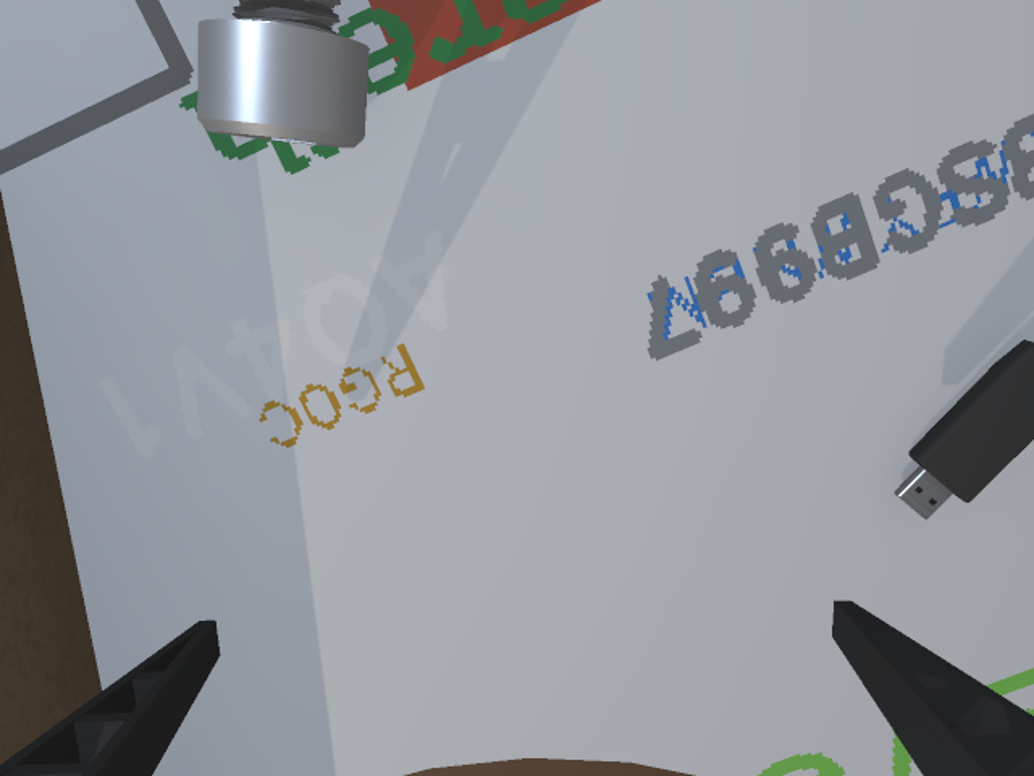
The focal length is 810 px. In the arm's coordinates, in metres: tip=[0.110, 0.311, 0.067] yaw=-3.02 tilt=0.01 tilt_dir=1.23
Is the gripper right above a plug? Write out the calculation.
Plug: at (975, 435)
Spot straight below the gripper: (523, 565)
Gap right in the picture ≈ 0.082 m
Gap up in the picture ≈ 0.025 m
Picture right, in the arm's axes = (cos(yaw), sin(yaw)) = (cos(-3.02), sin(-3.02)) = (-0.993, -0.121)
Picture up, in the arm's axes = (-sin(yaw), cos(yaw)) = (0.121, -0.993)
Move = gap right × picture right + gap up × picture up = 0.082 × (-0.993, -0.121) + 0.025 × (0.121, -0.993) = (-0.078, -0.035) m
Goal = tip + move = (0.110, 0.311) + (-0.078, -0.035) = (0.032, 0.276) m
Length of the move = √((-0.078)² + (-0.035)²) = 0.085 m
Lined up (within 0.02 m)? 0.085 ≥ 0.02, so no
